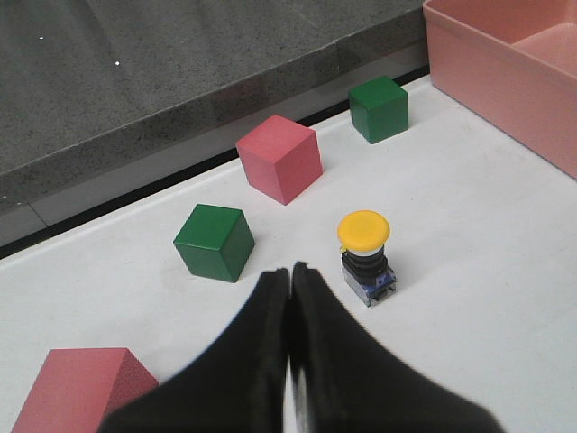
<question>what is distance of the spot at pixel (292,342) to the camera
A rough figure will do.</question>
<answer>11cm</answer>
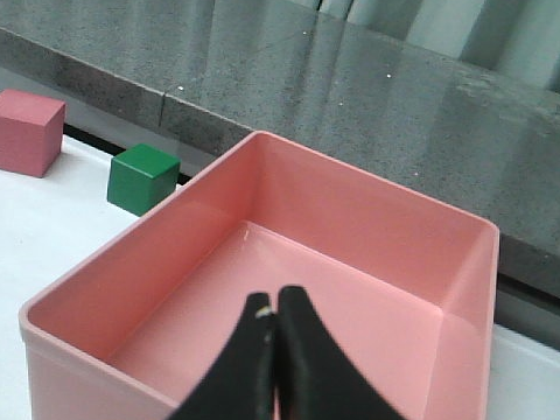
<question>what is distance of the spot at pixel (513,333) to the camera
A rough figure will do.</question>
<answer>56cm</answer>
